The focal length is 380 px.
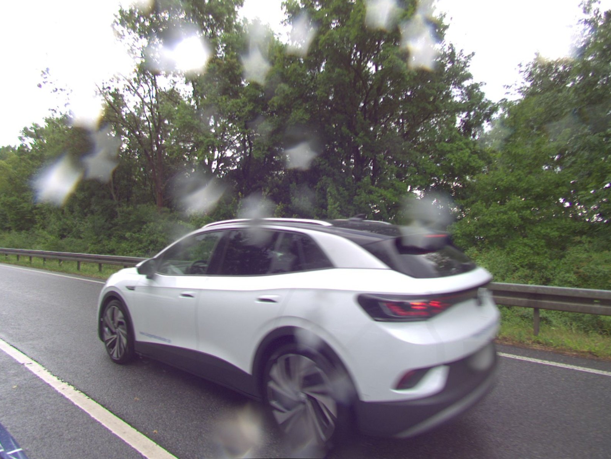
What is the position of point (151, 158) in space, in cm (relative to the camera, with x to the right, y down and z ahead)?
(-822, -368, 1985)

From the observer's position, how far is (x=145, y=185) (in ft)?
87.8

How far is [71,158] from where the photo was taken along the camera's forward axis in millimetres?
19628

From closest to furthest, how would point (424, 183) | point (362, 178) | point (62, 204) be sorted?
1. point (424, 183)
2. point (362, 178)
3. point (62, 204)

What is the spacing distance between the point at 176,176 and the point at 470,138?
18.7 m

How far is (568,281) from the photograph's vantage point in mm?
1832

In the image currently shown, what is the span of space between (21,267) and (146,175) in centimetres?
855

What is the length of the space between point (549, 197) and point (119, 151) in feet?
69.3

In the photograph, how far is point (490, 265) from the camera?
2.02m

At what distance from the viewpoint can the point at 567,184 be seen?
9.37 m

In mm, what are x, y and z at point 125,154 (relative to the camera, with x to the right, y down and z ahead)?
(-11173, -4515, 23081)

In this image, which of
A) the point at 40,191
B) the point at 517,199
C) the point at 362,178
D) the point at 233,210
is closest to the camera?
the point at 517,199

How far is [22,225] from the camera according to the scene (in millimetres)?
30378

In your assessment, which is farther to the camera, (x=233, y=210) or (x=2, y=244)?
(x=2, y=244)

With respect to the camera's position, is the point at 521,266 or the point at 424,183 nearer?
the point at 521,266

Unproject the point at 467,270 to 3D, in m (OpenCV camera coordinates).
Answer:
(0.86, 0.21, 2.08)

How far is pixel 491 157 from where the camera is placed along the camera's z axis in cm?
1297

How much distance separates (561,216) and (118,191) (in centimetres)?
2400

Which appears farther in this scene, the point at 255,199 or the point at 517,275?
the point at 255,199

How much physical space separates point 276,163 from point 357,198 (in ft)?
16.1

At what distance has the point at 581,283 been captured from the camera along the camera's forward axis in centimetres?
180

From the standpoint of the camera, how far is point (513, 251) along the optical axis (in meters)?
2.00

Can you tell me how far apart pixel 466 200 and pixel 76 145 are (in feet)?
59.2
